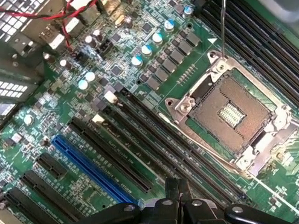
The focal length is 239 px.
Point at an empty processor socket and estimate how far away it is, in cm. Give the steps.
Location: (230, 113)
Opposite edges: (207, 91), (255, 138)
Span in pixels = sqrt((255 - 207)^2 + (138 - 91)^2) = 67 px
Actual span ≈ 5.8 cm
Depth = focal length * actual span / span in pixels = 239 * 5.8 / 67 = 20.7 cm
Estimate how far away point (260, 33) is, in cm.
20.5
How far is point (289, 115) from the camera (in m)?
0.205
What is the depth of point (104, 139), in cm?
20.7
